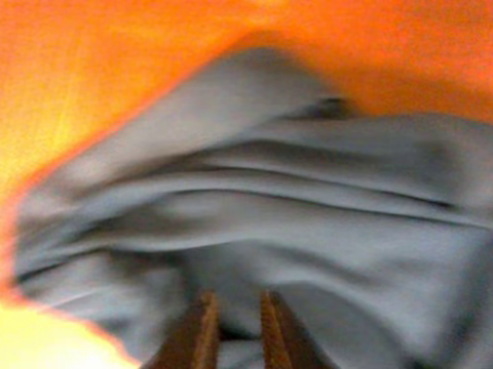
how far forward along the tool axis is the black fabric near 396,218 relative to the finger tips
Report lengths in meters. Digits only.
0.079

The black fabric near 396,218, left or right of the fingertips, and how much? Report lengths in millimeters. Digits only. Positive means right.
+78

